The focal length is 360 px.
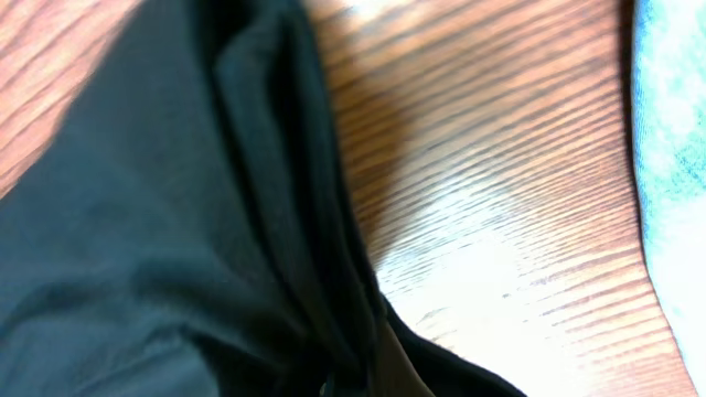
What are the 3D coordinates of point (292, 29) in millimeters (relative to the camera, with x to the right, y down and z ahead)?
(-23, -68, 144)

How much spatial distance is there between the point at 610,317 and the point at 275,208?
0.630ft

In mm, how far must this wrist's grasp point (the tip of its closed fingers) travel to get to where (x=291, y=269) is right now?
93

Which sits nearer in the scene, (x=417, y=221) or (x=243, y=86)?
(x=243, y=86)

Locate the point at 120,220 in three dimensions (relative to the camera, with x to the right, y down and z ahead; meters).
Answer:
(-0.119, 0.012, 0.184)

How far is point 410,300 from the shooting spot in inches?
7.99

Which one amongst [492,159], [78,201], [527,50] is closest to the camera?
[527,50]

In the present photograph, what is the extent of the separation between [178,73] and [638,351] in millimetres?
285

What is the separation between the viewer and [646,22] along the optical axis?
0.124 m

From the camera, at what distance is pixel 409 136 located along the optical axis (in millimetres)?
161

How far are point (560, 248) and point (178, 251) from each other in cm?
19.6

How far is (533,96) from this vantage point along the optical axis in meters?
0.149

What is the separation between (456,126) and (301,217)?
0.084 metres

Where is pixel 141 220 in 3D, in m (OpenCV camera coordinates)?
(-0.106, 0.012, 0.182)

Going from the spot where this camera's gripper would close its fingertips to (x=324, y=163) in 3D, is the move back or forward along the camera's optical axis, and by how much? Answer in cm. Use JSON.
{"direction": "forward", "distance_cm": 7.2}

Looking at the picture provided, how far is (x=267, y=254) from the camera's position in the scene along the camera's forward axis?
181 mm

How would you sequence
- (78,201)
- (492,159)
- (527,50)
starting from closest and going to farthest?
(527,50)
(492,159)
(78,201)

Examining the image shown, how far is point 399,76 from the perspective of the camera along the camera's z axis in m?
0.150

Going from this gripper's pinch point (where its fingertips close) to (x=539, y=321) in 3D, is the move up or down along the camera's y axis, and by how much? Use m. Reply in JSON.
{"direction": "down", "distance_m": 0.036}

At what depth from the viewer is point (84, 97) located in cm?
16.4

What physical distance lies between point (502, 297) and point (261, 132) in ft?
0.504

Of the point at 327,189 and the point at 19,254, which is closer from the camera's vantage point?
the point at 327,189

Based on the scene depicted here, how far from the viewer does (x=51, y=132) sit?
176mm

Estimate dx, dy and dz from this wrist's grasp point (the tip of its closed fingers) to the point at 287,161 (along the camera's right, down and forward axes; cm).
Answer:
(-2.9, -5.1, 7.2)

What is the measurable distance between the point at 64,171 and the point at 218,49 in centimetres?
10.9

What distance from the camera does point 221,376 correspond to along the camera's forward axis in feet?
0.710
